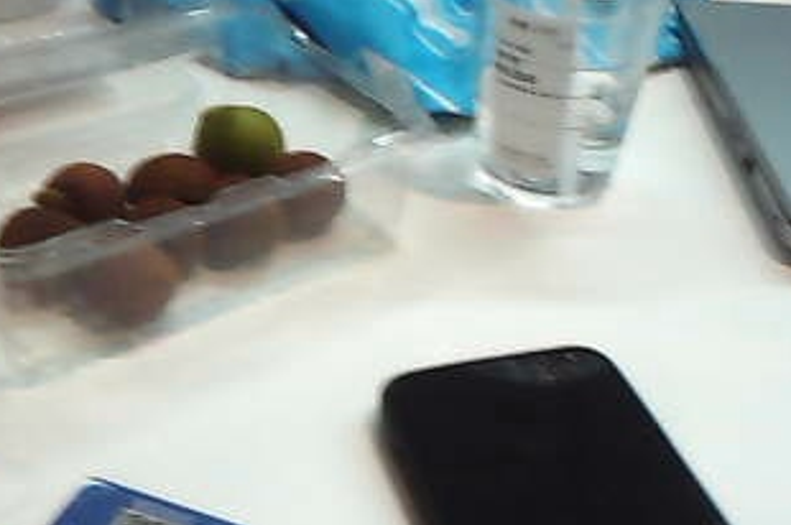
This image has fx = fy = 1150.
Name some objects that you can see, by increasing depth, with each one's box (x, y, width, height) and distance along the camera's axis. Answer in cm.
- brown round fruit: [64, 242, 117, 87]; 35.9 cm
- brown round fruit: [204, 176, 82, 94]; 37.4 cm
- brown round fruit: [273, 150, 74, 90]; 38.7 cm
- brown round fruit: [36, 161, 89, 63]; 40.8 cm
- brown round fruit: [125, 153, 94, 51]; 41.7 cm

